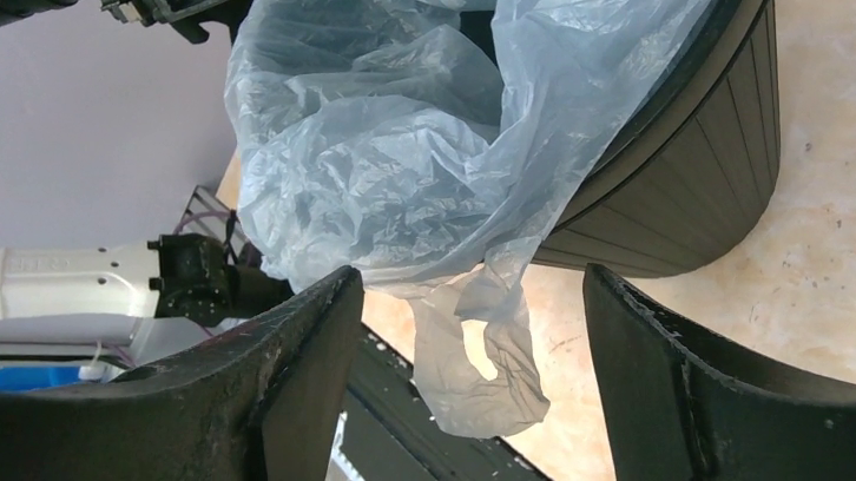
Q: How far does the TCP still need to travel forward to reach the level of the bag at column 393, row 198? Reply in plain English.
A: Counting only the direction the gripper points, the bag at column 393, row 198 is ahead of the jaw tips by 2.6 cm.
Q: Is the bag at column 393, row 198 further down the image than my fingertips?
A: No.
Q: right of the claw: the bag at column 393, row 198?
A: no
